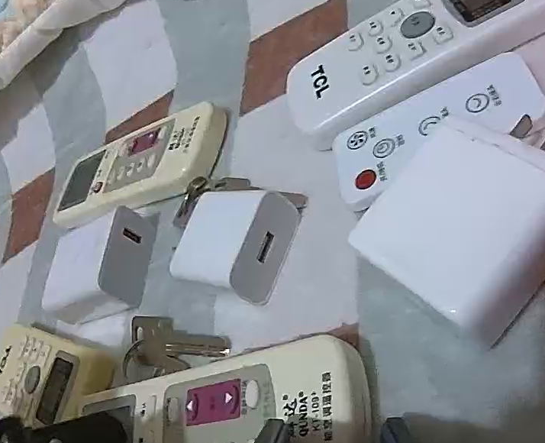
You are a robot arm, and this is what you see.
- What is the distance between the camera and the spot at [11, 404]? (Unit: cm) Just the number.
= 29.3
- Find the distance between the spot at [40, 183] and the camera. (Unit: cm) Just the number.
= 44.9
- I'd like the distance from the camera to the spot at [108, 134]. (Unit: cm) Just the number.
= 41.2
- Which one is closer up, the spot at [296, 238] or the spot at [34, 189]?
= spot at [296, 238]
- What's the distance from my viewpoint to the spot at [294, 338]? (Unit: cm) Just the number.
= 21.2
